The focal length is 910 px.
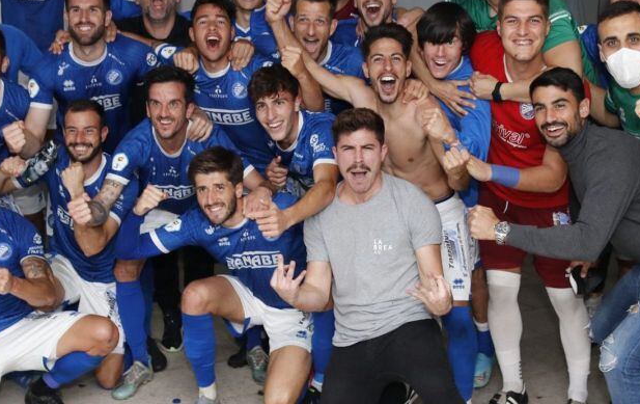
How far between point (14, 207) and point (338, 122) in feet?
5.76

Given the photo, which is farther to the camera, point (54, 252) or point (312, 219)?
point (54, 252)

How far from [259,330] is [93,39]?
5.02 ft

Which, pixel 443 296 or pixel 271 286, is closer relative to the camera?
pixel 443 296

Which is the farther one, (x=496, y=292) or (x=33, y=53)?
(x=33, y=53)

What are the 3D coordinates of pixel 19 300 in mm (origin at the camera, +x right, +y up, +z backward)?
(-1231, -404, -3774)

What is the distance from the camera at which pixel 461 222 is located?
3716 millimetres

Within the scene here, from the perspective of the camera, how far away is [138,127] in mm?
3965

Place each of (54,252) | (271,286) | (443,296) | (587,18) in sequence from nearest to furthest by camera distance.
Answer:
(443,296) → (271,286) → (54,252) → (587,18)

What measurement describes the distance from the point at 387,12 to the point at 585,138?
1581 mm

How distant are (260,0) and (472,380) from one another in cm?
206

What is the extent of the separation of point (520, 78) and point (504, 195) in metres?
0.48

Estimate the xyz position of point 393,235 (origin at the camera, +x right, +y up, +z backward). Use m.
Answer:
(0.27, -0.12, -3.30)

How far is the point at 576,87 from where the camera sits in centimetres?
293

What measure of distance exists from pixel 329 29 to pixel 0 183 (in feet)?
5.29

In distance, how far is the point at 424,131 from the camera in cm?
354

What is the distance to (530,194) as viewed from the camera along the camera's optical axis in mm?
3594

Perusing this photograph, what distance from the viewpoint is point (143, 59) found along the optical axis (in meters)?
4.39

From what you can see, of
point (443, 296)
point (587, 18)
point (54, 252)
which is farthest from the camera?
point (587, 18)

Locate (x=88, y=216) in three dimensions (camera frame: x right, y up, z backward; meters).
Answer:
(-0.92, -0.06, -3.65)

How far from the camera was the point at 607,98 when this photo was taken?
3535mm

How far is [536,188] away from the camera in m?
3.41

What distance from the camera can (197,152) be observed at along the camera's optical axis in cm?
394
